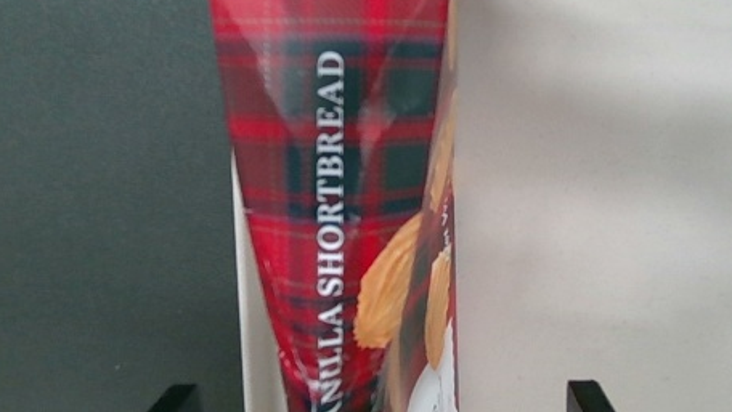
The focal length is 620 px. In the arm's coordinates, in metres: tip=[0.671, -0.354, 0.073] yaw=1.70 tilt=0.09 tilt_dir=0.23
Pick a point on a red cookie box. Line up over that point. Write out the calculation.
Red cookie box: at (334, 228)
Spot straight below the gripper: (380, 388)
Error right in the image ≈ -0.003 m
Error up in the image ≈ 0.062 m
Image right, in the arm's axes = (cos(yaw), sin(yaw)) = (cos(1.70), sin(1.70)) = (-0.129, 0.992)
Image up, in the arm's axes = (-sin(yaw), cos(yaw)) = (-0.992, -0.129)
Move = error right × image right + error up × image up = -0.003 × (-0.129, 0.992) + 0.062 × (-0.992, -0.129) = (-0.061, -0.011) m
Target = tip + move = (0.671, -0.354) + (-0.061, -0.011) = (0.610, -0.365) m
Distance to move = √((-0.061)² + (-0.011)²) = 0.062 m
Lined up before the move (within 0.02 m)? 0.062 ≥ 0.02, so no
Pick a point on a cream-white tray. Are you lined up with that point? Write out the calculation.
Cream-white tray: at (710, 116)
Spot straight below the gripper: (380, 388)
Error right in the image ≈ 0.109 m
Error up in the image ≈ 0.062 m
Image right, in the arm's axes = (cos(yaw), sin(yaw)) = (cos(1.70), sin(1.70)) = (-0.129, 0.992)
Image up, in the arm's axes = (-sin(yaw), cos(yaw)) = (-0.992, -0.129)
Move = error right × image right + error up × image up = 0.109 × (-0.129, 0.992) + 0.062 × (-0.992, -0.129) = (-0.076, 0.100) m
Target = tip + move = (0.671, -0.354) + (-0.076, 0.100) = (0.595, -0.254) m
Distance to move = √((-0.076)² + 0.100²) = 0.126 m
Lined up (within 0.02 m)? 0.126 ≥ 0.02, so no
